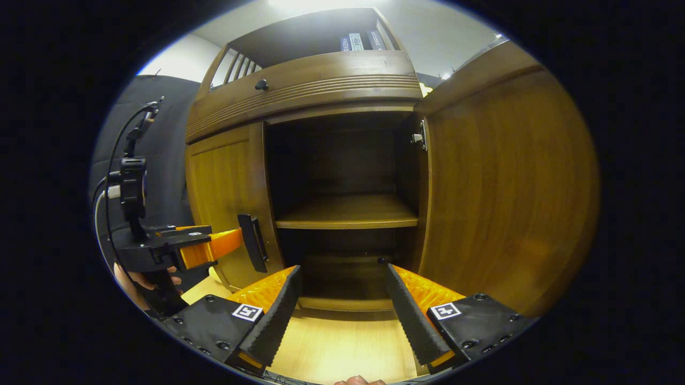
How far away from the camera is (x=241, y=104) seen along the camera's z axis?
0.253 metres

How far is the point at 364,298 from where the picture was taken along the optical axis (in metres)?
0.402

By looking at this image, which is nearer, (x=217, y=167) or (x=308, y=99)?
(x=308, y=99)

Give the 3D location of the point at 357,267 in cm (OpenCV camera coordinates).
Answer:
(5.1, 29.1, 57.0)

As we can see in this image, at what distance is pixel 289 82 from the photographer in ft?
0.780

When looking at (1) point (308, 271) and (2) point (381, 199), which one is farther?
(1) point (308, 271)

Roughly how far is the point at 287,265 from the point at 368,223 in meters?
0.217

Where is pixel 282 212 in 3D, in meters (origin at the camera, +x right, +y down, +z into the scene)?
(-0.139, 0.040, 0.370)

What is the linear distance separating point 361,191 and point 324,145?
0.780ft

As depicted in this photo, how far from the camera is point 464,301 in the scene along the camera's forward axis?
0.060 metres

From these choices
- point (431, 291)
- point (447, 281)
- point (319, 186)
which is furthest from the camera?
point (319, 186)

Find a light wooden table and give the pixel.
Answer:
[342,347]

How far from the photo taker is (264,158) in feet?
0.912

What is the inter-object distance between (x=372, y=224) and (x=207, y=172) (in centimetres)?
37.5

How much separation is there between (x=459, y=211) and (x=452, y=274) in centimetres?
9.3

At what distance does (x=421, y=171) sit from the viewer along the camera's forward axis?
26.4cm

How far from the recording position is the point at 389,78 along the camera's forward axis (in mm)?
218

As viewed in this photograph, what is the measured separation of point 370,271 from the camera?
1.772 feet
